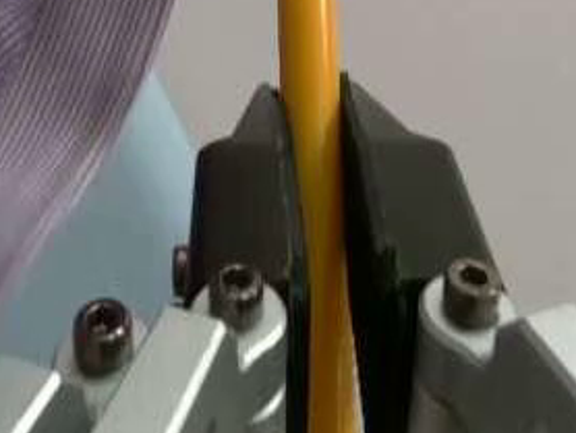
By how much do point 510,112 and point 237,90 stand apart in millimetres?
246

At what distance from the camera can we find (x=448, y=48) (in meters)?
0.605

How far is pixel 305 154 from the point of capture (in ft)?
0.410

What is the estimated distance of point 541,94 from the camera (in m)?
0.615

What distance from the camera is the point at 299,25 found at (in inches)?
5.06

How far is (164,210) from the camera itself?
0.544 meters

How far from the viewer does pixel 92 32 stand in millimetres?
175

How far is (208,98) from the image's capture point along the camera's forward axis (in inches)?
23.14

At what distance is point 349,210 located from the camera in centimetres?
11.9

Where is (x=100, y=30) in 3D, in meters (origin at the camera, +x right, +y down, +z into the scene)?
(-0.050, -0.037, 0.175)

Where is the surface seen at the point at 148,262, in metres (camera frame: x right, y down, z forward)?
(-0.111, 0.026, 0.533)

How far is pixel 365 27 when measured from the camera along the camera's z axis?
0.597m

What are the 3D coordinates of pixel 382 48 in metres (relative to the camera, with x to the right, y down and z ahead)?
(0.084, -0.113, 0.599)
